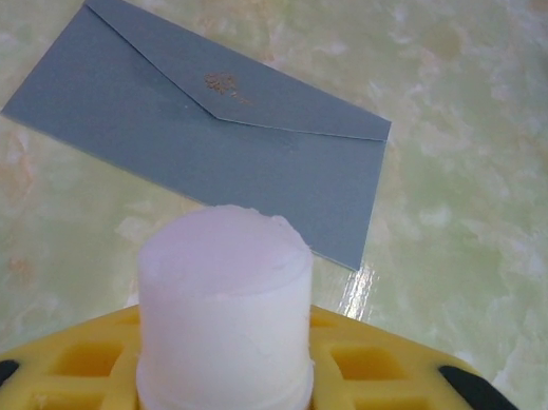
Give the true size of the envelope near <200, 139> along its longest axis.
22.0 centimeters

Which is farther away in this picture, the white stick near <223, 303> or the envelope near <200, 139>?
the envelope

